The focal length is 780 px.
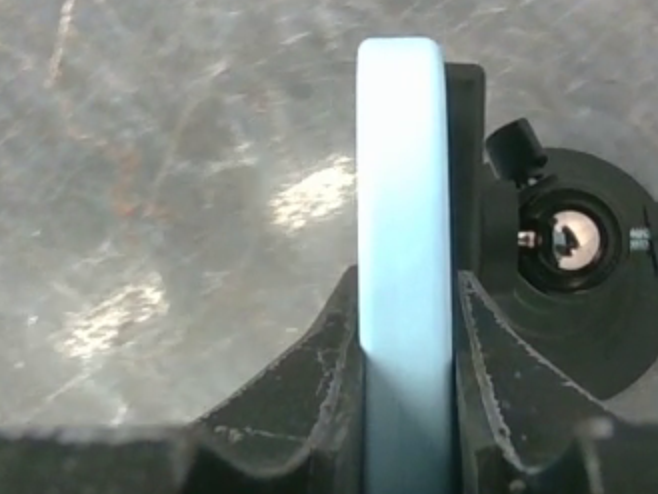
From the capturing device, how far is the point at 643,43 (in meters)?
0.336

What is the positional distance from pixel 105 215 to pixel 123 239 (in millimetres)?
16

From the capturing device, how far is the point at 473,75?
161 millimetres

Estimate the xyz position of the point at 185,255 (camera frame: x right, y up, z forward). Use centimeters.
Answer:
(-6.7, -0.3, 38.2)

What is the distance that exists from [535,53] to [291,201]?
13.3cm

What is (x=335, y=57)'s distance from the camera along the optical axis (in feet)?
1.224

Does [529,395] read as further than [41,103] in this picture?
No

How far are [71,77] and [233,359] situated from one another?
166mm

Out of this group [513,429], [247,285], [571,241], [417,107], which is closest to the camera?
[513,429]

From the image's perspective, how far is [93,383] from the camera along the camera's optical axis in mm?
387

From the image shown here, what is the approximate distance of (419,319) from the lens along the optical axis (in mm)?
99

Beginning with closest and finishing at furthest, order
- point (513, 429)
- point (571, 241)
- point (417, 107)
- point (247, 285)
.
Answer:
point (513, 429)
point (417, 107)
point (571, 241)
point (247, 285)

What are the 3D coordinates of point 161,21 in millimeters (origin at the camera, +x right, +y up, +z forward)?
(-84, 114, 398)

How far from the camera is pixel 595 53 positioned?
342 millimetres

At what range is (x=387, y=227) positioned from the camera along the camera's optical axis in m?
0.099

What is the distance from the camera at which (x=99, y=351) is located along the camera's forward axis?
0.388 metres

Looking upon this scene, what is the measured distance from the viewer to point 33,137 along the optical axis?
40.9 cm

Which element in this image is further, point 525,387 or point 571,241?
point 571,241

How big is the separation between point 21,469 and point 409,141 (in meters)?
0.072

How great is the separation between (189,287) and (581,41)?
216mm

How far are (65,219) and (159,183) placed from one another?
0.051 m

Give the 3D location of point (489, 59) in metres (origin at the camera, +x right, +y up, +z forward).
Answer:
(0.075, 0.088, 0.354)

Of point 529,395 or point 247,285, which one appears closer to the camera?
point 529,395
